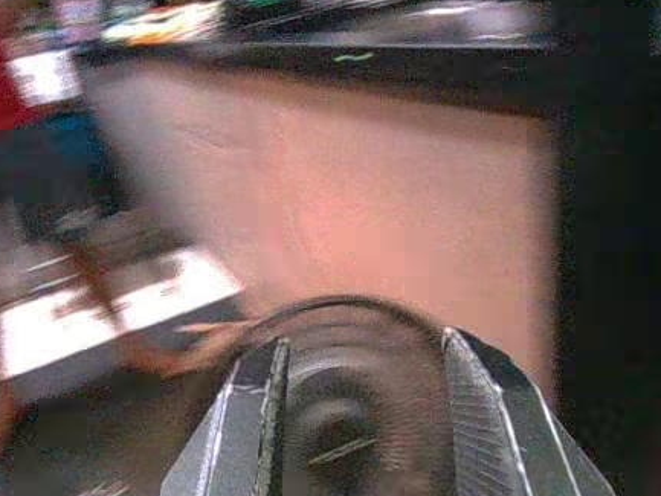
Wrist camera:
Q1. Quick one: depth of the surface at <307, 365>, in cm?
A1. 68.6

Q2. The surface at <619, 77> or the surface at <498, 431>: which one is farther away from the camera?
A2. surface at <619, 77>

Q3. Tell me how far into the scene the surface at <274, 397> sits, measured from the camera. Measure in cm.
A3. 8.7

Q4. is the surface at <380, 310> closer than 30 centimetres to the camera
A4. No.

Q5. Distance of the surface at <393, 319> relative to the surface at <307, 365>, in cm?
A5. 10.9

